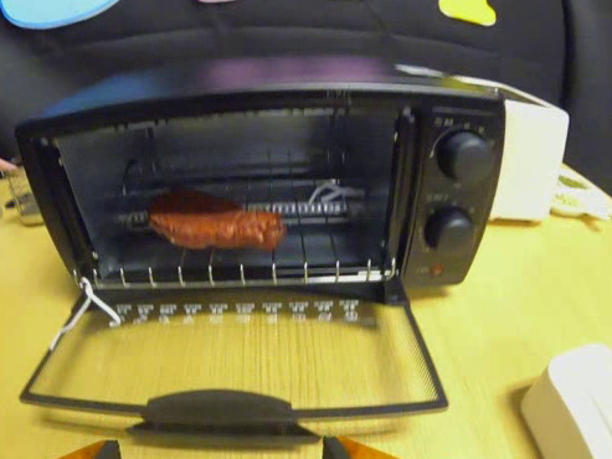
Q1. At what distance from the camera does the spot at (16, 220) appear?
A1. around 18.7 inches

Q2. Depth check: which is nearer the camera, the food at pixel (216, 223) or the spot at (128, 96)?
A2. the spot at (128, 96)

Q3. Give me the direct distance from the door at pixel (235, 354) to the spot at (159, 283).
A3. around 3.2 inches

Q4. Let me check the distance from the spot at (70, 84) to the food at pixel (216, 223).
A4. around 24.9 inches

